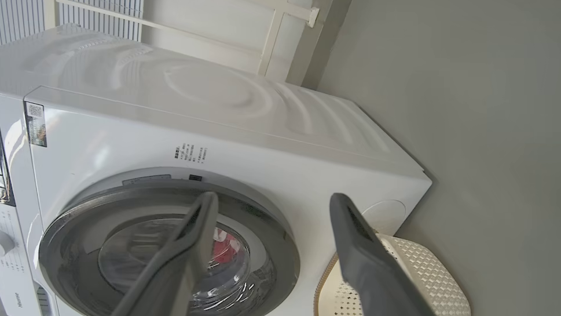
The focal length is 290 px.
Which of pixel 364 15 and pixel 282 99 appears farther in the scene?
pixel 364 15

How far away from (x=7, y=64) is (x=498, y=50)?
0.813 m

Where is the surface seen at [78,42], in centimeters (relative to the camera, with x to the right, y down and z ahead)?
(-43.6, -25.0, 59.7)

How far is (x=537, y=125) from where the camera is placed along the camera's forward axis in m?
0.439

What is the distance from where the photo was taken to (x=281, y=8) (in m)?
1.219

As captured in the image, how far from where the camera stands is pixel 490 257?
45.8 centimetres

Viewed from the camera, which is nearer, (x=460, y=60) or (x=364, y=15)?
(x=460, y=60)

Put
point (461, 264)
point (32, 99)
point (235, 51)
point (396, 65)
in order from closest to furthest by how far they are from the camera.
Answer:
point (32, 99) → point (461, 264) → point (396, 65) → point (235, 51)

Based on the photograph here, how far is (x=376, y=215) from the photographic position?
579mm

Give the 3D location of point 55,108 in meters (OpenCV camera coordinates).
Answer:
(-0.299, -0.066, 0.362)

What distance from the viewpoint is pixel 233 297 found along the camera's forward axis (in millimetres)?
626

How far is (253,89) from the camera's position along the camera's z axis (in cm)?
70.4

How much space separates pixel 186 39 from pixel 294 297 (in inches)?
45.45

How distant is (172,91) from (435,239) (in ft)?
1.883

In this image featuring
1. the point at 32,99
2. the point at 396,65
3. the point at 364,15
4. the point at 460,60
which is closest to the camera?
the point at 32,99

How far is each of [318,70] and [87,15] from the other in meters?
0.999

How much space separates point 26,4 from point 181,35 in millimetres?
645

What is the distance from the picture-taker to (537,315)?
1.233 feet

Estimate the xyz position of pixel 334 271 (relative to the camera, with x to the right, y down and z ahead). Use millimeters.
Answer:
(120, 254, 626)

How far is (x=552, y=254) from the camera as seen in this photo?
0.380m

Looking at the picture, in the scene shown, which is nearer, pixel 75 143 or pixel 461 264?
pixel 75 143

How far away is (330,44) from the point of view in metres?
1.191

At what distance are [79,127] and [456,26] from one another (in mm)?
731
